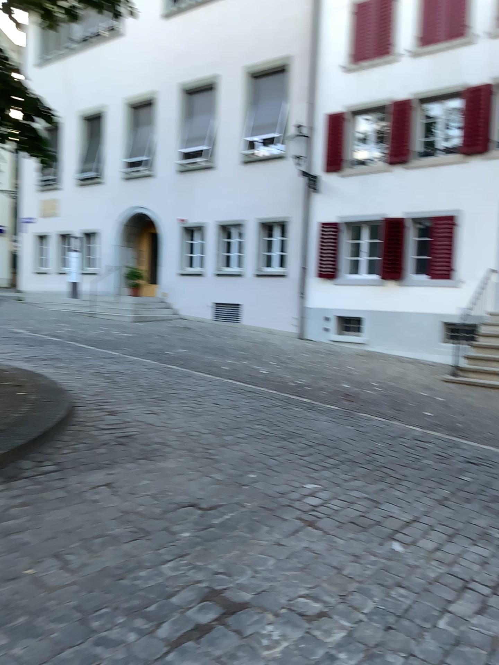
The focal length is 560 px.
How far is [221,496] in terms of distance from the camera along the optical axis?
3.61 meters

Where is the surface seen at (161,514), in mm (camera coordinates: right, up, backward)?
(-503, -1091, -3201)

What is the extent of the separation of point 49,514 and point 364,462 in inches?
109

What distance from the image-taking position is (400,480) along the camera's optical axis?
4.43m

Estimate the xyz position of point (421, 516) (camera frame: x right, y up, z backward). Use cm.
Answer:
(114, -127, -367)

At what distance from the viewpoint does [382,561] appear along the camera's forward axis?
2932 millimetres

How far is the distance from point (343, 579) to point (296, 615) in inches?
17.2

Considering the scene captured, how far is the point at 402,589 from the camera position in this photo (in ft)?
8.69

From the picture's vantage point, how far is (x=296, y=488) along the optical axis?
395cm

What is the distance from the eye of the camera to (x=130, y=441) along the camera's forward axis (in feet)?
14.7

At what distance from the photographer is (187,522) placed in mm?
3146

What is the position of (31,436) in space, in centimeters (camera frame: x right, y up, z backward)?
(-161, -82, -411)

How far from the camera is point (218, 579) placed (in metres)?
2.56

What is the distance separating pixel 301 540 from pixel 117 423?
2375 millimetres

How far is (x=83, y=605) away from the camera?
2230 mm
